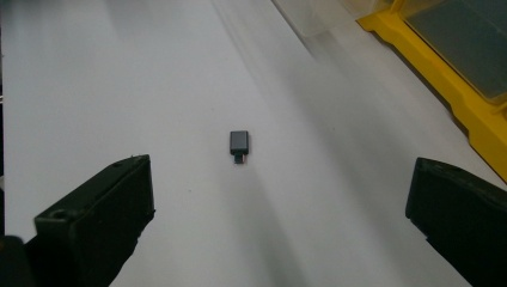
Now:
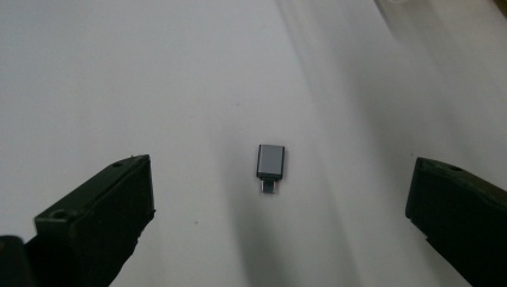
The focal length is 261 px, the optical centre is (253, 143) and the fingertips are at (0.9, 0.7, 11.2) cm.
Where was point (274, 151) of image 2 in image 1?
[240, 134]
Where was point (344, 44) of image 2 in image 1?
[282, 65]
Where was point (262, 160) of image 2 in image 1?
[233, 142]
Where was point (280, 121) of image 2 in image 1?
[242, 115]
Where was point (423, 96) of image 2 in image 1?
[338, 93]
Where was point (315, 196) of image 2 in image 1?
[273, 161]
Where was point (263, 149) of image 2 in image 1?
[233, 134]
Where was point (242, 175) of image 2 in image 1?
[219, 154]
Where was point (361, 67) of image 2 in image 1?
[295, 78]
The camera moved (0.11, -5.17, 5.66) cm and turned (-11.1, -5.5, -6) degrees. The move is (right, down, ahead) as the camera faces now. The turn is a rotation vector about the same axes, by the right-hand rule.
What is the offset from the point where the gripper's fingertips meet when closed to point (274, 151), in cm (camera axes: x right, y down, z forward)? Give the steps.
Same point in image 1: (240, 134)
Lens distortion: small
Corrected for the turn = (240, 134) rotated by (11.1, 5.5, 6) degrees = (269, 82)
Shift in y = 82 - 151 = -69 px
Pixels from centre = 82 - 143 = -61 px
Depth = (focal length * move down - pixels from centre * move ahead) / shift = (261 * (-5.17) - (-61) * 5.66) / (-69) = (-1349.37 - (-345.26)) / (-69) = -1004.11 / (-69) = 14.6 cm
Right of the camera = (x - centre x) * depth / focal length = (274 - 253) * 14.6 / 261 = 1.2 cm
Down from the camera = (y - centre y) * depth / focal length = (151 - 143) * 14.6 / 261 = 0.4 cm
From the fingertips = (right, down, depth) - fingertips = (1.2, 0.4, 14.6) - (0.9, 0.7, 11.2) = (0.3, -0.3, 3.4) cm
If I closed now, would that point be between the fingertips? no
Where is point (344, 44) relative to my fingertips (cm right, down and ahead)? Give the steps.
Same point in image 1: (282, 65)
Lens distortion: small
Corrected for the turn = (282, 65) rotated by (11.1, 5.5, 6) degrees = (323, 9)
Shift in y = 9 - 44 = -35 px
Pixels from centre = 9 - 143 = -134 px
Depth = (focal length * move down - pixels from centre * move ahead) / shift = (261 * (-5.17) - (-134) * 5.66) / (-35) = (-1349.37 - (-758.44)) / (-35) = -590.93 / (-35) = 16.9 cm
Right of the camera = (x - centre x) * depth / focal length = (344 - 253) * 16.9 / 261 = 5.9 cm
Down from the camera = (y - centre y) * depth / focal length = (44 - 143) * 16.9 / 261 = -6.4 cm
From the fingertips = (right, down, depth) - fingertips = (5.9, -6.4, 16.9) - (0.9, 0.7, 11.2) = (5.0, -7.1, 5.7) cm
If I closed now, would that point be between the fingertips? no
